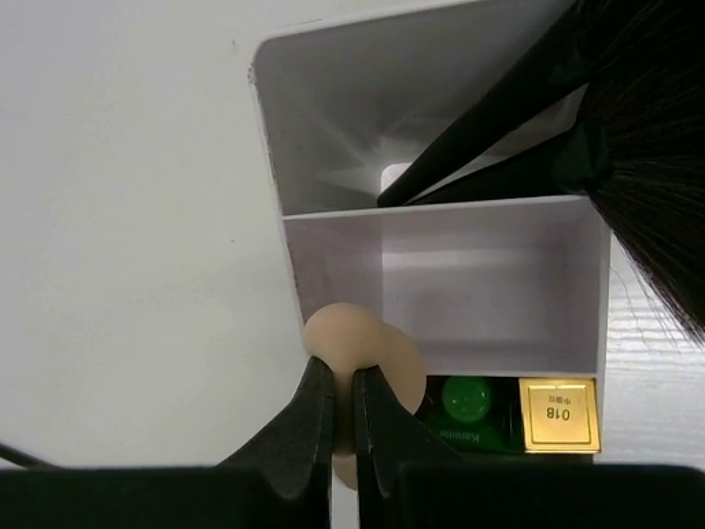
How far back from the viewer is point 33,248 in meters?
0.35

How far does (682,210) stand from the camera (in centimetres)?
11.3

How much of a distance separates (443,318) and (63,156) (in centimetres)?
26.0

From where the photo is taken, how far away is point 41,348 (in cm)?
34.1

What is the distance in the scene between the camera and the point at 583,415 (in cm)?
15.8

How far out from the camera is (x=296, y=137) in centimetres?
18.0

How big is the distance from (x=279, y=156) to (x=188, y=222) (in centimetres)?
16.2

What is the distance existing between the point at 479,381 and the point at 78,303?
0.857 feet

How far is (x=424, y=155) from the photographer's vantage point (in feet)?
0.69

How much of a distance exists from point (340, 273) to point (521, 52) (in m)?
0.10

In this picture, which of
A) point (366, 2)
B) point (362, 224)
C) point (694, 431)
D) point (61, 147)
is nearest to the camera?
point (362, 224)

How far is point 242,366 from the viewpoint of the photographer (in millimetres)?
296

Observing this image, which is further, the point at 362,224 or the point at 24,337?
the point at 24,337

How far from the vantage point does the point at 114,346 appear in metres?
0.32

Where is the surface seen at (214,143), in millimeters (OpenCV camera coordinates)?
(-79, -69, 311)

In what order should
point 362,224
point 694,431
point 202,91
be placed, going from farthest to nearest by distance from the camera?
point 202,91 → point 694,431 → point 362,224

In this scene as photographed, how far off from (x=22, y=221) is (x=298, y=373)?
0.22 m

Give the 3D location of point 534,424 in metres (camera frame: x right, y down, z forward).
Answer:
(0.055, 0.049, 0.161)

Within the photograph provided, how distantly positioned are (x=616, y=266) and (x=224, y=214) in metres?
0.20

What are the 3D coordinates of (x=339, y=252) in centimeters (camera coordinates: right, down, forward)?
(-0.5, -0.5, 21.7)

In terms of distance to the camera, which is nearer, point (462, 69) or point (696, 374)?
point (462, 69)

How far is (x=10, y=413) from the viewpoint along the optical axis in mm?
346

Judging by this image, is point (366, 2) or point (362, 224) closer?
point (362, 224)
